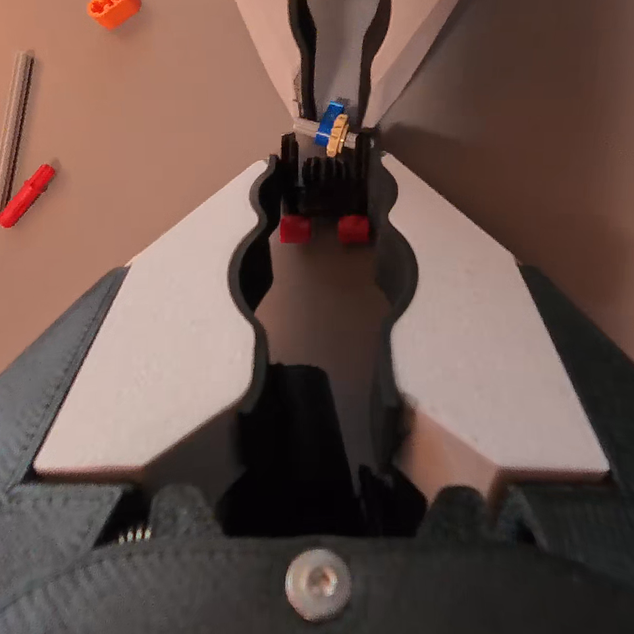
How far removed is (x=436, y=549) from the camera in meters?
0.057

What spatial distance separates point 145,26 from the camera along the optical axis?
0.159m

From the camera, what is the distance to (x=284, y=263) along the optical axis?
0.153 meters

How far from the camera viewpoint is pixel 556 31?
137 millimetres

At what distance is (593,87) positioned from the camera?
136 millimetres
